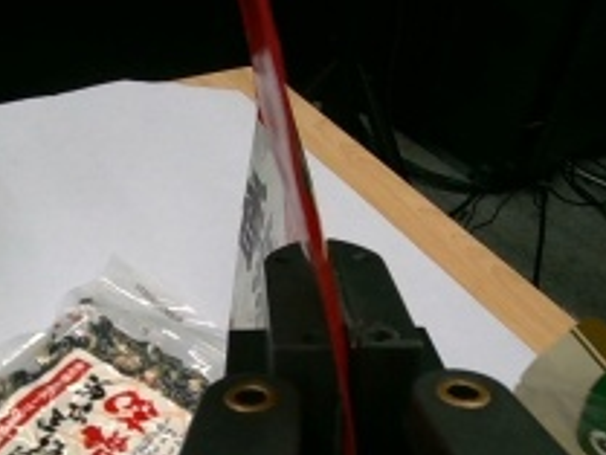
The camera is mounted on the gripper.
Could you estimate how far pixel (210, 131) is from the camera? Estimated at 2.0 feet.
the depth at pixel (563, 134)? Pixel (563, 134) sits about 5.7 feet away.
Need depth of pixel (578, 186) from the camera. Estimated at 6.2 feet.
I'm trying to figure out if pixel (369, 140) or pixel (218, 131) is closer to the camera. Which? It looks like pixel (218, 131) is nearer.
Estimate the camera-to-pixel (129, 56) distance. About 4.3 feet from the camera.
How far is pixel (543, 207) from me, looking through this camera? It's roughly 5.9 feet from the lens.
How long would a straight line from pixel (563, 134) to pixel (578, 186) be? That's roughly 0.7 feet.
